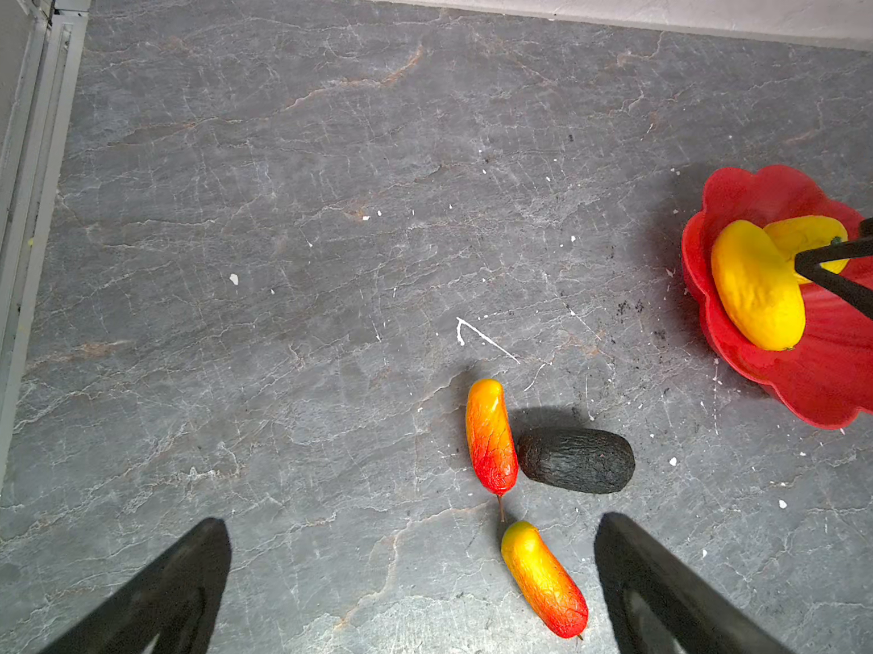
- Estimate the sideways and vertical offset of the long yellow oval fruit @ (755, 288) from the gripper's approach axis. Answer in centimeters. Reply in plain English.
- Shift 32.4 centimetres to the right and 4.2 centimetres down.
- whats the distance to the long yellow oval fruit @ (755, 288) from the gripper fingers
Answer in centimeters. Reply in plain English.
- The gap is 42.4 centimetres.
